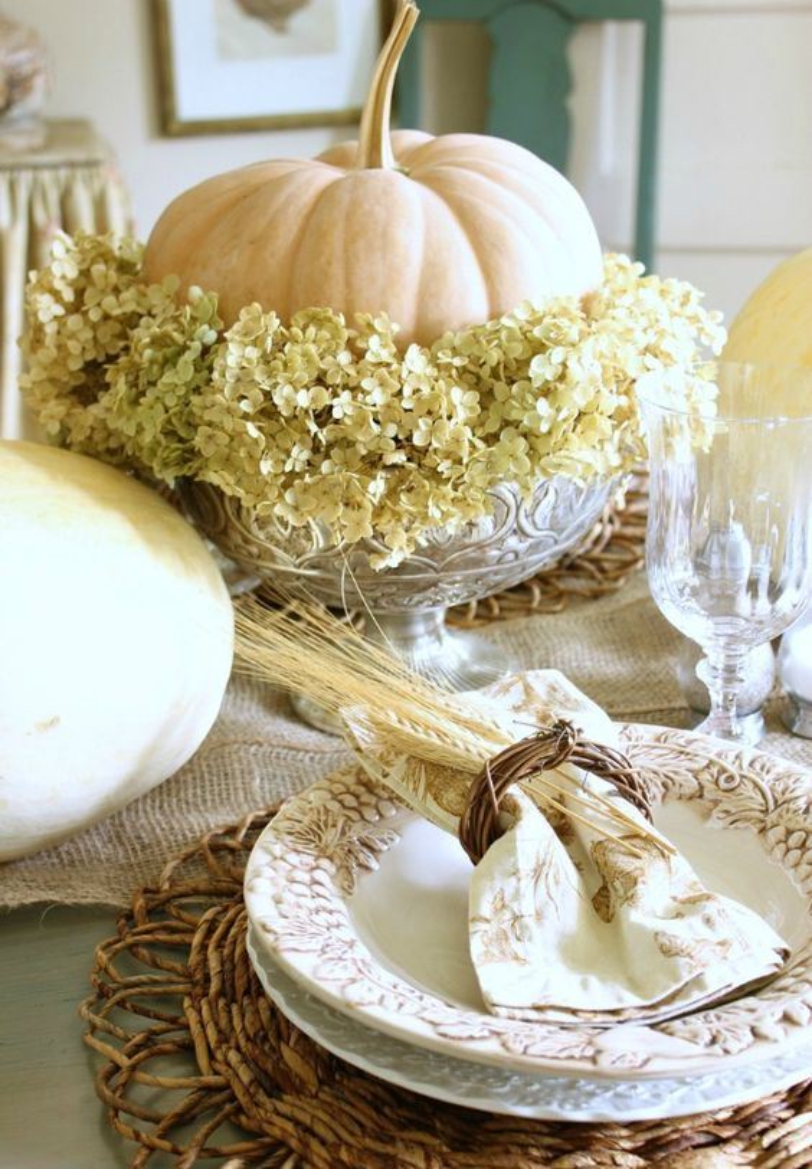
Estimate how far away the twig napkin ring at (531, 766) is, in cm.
62.1
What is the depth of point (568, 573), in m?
1.147
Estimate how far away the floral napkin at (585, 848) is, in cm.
58.4
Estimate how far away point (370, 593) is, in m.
0.895
